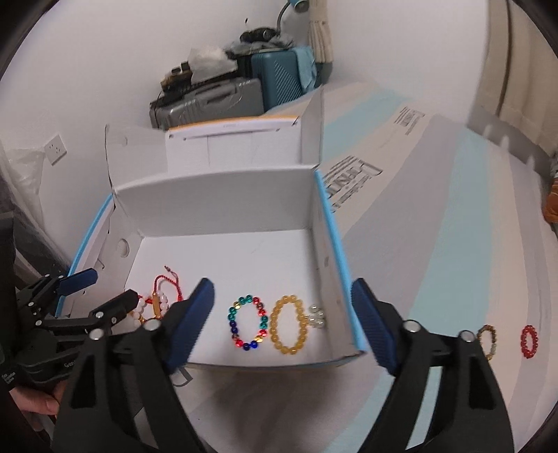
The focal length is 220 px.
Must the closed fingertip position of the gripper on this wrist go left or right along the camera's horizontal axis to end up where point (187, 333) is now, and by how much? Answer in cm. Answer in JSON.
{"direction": "left", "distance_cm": 4.1}

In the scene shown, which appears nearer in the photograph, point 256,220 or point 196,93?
point 256,220

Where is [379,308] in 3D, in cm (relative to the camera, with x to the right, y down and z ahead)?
(4.0, 3.4, 8.0)

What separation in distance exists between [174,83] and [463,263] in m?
1.01

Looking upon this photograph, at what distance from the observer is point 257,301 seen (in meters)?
0.27

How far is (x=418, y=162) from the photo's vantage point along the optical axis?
0.51m

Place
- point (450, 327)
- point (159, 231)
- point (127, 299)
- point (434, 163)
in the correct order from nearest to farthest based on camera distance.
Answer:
point (127, 299), point (450, 327), point (159, 231), point (434, 163)

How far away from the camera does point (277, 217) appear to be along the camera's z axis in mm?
334

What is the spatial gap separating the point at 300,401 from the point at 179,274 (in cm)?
25.0

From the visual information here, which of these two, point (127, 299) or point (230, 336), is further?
point (230, 336)

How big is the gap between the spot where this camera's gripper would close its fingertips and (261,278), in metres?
0.17

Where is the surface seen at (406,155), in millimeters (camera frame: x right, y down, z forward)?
(355, -210, 534)

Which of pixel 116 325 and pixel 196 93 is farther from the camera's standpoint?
pixel 196 93

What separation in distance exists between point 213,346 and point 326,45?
1.26 m

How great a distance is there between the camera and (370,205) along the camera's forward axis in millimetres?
391

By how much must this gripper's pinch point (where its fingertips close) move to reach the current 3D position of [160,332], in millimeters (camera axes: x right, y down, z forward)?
(-49, 4, -64)

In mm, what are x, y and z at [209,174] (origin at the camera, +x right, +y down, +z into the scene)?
(-103, -72, 272)

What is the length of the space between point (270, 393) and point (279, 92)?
40.47 inches

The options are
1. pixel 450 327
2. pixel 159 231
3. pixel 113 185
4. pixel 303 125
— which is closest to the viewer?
pixel 450 327

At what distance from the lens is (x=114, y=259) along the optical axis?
0.27 m

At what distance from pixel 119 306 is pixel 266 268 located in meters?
0.21

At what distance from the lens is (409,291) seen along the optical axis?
265mm

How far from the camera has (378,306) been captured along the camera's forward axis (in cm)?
8.2

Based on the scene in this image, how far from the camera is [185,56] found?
0.64 meters

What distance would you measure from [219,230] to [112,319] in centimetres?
24.6

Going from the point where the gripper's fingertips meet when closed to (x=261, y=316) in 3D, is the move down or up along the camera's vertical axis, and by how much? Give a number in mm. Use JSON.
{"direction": "down", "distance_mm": 77}

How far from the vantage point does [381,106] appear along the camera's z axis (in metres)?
0.75
